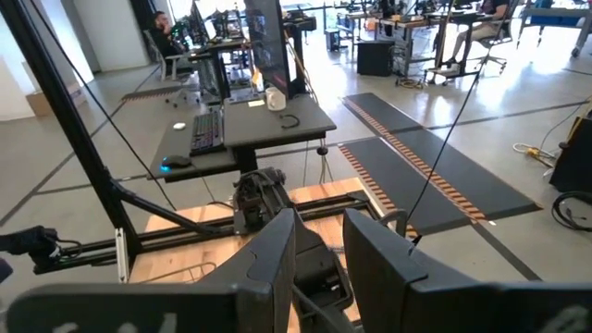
Q1. Please tell me the depth of the surface at 142,54 as seen from the camera. [feet] Roughly is fine. Leave out the unit.
A1. 20

Q2. Is the surface at 44,188 nearer the camera than the surface at 41,111, or is it the reverse?
A2. surface at 44,188

Q3. Camera distance of the surface at 412,228 in feet? Roughly is fine. Leave out the unit.
A3. 7

